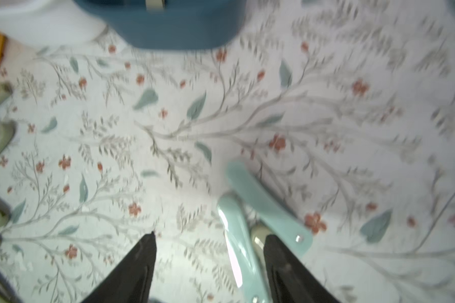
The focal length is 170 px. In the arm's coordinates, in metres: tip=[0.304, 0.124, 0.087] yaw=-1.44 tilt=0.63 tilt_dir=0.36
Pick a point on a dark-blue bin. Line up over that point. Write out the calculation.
Dark-blue bin: at (194, 24)
Going straight down, the gripper lands at: (223, 215)
Gap right in the picture ≈ -0.017 m
Gap up in the picture ≈ 0.152 m
Picture right, in the arm's axes = (cos(yaw), sin(yaw)) = (cos(-1.44), sin(-1.44)) = (0.130, -0.991)
Picture up, in the arm's axes = (-sin(yaw), cos(yaw)) = (0.991, 0.130)
Move = gap right × picture right + gap up × picture up = -0.017 × (0.130, -0.991) + 0.152 × (0.991, 0.130) = (0.148, 0.037) m
New position = tip + move = (0.304, 0.124) + (0.148, 0.037) = (0.452, 0.161) m
Length of the move = √(0.148² + 0.037²) = 0.153 m
Lined up before the move (within 0.02 m)? 0.153 ≥ 0.02, so no
